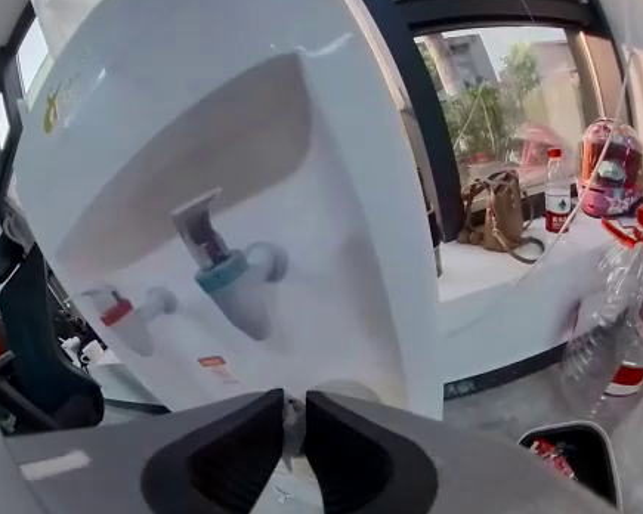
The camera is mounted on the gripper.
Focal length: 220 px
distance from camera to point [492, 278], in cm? 43.0cm
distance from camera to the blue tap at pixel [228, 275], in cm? 8.8cm
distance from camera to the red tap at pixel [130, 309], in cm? 12.0cm
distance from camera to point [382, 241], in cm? 9.5cm
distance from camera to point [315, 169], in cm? 9.8cm
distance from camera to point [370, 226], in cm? 9.3cm
